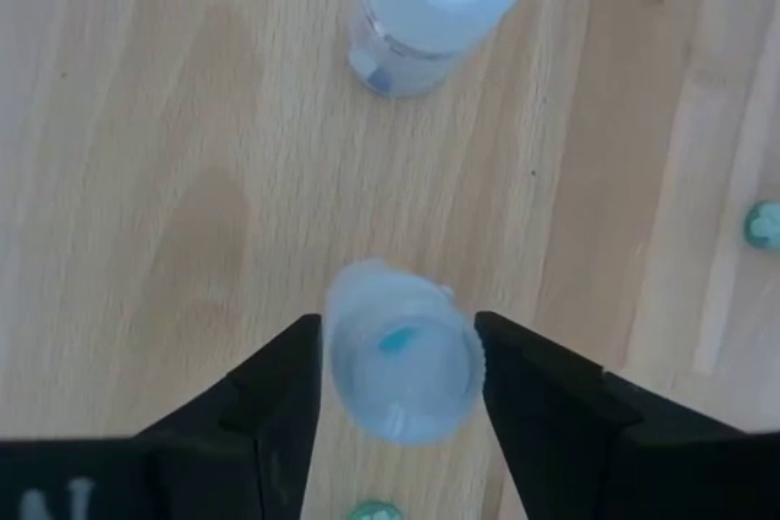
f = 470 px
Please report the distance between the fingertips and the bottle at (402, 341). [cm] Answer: 2 centimetres
